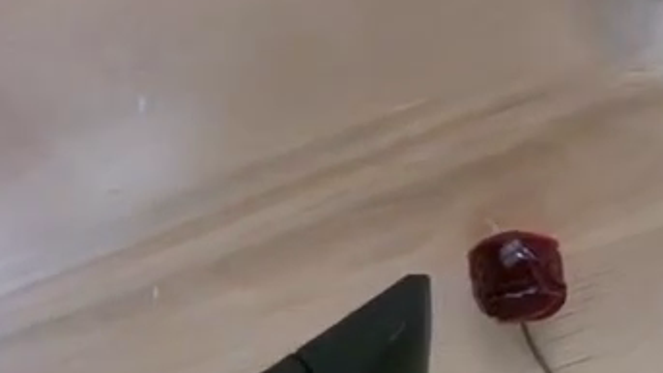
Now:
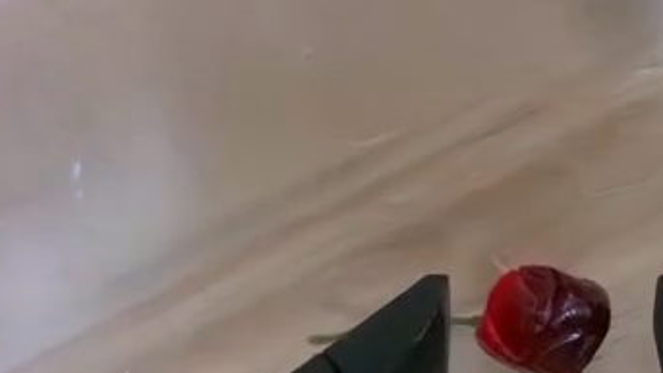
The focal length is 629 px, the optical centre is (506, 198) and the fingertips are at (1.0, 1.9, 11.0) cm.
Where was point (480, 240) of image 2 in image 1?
[478, 202]
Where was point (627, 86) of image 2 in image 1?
[615, 85]
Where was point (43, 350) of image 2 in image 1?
[84, 262]
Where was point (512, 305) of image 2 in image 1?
[496, 264]
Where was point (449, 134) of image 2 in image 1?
[463, 108]
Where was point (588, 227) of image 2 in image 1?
[572, 199]
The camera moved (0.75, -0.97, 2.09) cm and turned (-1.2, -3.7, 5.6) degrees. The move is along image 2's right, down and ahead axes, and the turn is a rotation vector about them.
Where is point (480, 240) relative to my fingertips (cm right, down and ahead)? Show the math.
Same point in image 1: (478, 202)
Lens distortion: small
Without the rotation = (478, 202) rotated by (1.2, 3.7, -5.6) degrees = (518, 190)
Disparity in y = 190 - 240 = -50 px
Pixels from centre = 190 - 198 = -8 px
Depth = (focal length · move down - pixels from centre · move ahead) / disparity = (629 · (-0.97) - (-8) · 2.09) / (-50) = (-610.13 - (-16.72)) / (-50) = -593.41 / (-50) = 11.9 cm
Right of the camera = (x - centre x) · depth / focal length = (480 - 506) · 11.9 / 629 = -0.5 cm
Down from the camera = (y - centre y) · depth / focal length = (240 - 198) · 11.9 / 629 = 0.8 cm
From the fingertips = (right, down, depth) - fingertips = (-0.5, 0.8, 11.9) - (1.0, 1.9, 11.0) = (-1.5, -1.1, 0.9) cm
If I closed now, would that point be between the fingertips? maybe
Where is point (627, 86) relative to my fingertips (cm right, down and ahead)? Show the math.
Same point in image 1: (615, 85)
Lens distortion: small
Without the rotation = (615, 85) rotated by (1.2, 3.7, -5.6) degrees = (645, 58)
Disparity in y = 58 - 86 = -28 px
Pixels from centre = 58 - 198 = -140 px
Depth = (focal length · move down - pixels from centre · move ahead) / disparity = (629 · (-0.97) - (-140) · 2.09) / (-28) = (-610.13 - (-292.6)) / (-28) = -317.53 / (-28) = 11.3 cm
Right of the camera = (x - centre x) · depth / focal length = (627 - 506) · 11.3 / 629 = 2.2 cm
Down from the camera = (y - centre y) · depth / focal length = (86 - 198) · 11.3 / 629 = -2.0 cm
From the fingertips = (right, down, depth) - fingertips = (2.2, -2.0, 11.3) - (1.0, 1.9, 11.0) = (1.2, -3.9, 0.3) cm
If I closed now, would that point be between the fingertips? no
